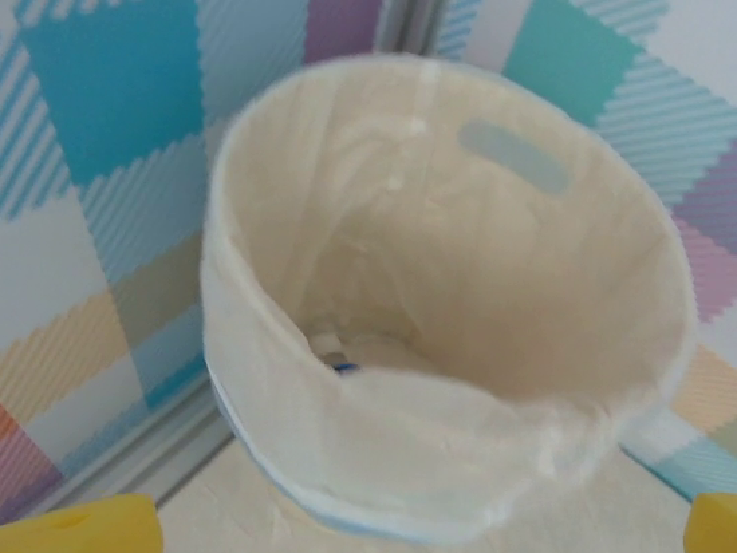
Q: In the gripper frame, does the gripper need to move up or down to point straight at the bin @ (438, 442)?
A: You'd move down.
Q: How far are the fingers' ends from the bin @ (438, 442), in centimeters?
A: It's 10.8 centimeters.
